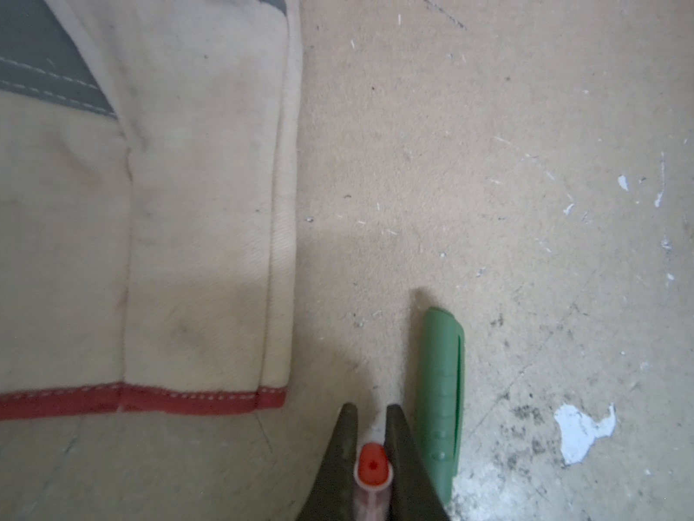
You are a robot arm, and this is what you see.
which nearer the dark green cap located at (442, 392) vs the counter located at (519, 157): the dark green cap
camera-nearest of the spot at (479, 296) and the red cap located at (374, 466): the red cap located at (374, 466)
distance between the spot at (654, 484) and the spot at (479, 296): 10.5 centimeters
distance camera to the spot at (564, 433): 11.1 centimeters
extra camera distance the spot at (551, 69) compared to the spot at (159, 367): 4.9 centimeters
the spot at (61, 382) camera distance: 8.7 centimeters
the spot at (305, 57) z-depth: 12.0 centimeters
